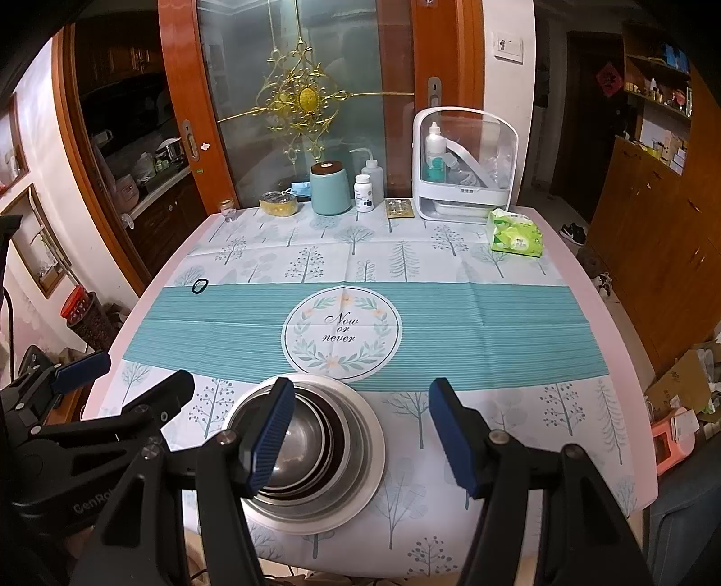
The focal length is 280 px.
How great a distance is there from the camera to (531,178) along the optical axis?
2.54 metres

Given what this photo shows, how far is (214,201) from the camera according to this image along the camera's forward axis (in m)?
0.83

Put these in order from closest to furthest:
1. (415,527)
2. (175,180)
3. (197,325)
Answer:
(415,527), (197,325), (175,180)

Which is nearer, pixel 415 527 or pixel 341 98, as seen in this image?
pixel 415 527

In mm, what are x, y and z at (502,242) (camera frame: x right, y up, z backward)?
(319, 155, -554)

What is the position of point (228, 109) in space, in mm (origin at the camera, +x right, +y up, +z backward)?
(-404, 610, -599)

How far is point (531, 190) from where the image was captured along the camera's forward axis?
8.245 ft

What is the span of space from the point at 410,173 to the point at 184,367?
0.79 meters

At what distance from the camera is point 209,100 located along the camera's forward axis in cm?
55.2

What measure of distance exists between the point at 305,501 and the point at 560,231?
8.424ft

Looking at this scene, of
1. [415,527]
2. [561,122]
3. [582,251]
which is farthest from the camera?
[561,122]

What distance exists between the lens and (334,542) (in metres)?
0.24

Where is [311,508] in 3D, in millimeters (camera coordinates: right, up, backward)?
(-55, -219, -244)

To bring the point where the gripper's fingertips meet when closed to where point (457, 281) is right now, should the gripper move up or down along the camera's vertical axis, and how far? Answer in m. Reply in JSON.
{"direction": "up", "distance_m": 0.094}

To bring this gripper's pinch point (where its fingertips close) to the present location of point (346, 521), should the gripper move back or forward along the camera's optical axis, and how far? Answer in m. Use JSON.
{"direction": "forward", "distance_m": 0.115}

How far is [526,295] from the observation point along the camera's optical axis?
479 millimetres

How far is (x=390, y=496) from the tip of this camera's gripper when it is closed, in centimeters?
24.1

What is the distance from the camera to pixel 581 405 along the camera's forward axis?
312mm

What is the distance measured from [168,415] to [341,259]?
513 millimetres

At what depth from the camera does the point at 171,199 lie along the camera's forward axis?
4.462ft

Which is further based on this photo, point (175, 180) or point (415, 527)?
point (175, 180)

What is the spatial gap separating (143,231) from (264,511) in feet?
5.20

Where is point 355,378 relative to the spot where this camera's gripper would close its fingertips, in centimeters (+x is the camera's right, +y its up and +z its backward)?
(-0.9, -6.2, -26.4)

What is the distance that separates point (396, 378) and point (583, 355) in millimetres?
347

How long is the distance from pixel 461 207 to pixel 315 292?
0.42 m

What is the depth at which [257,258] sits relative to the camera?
2.027 ft

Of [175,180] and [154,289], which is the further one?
[175,180]
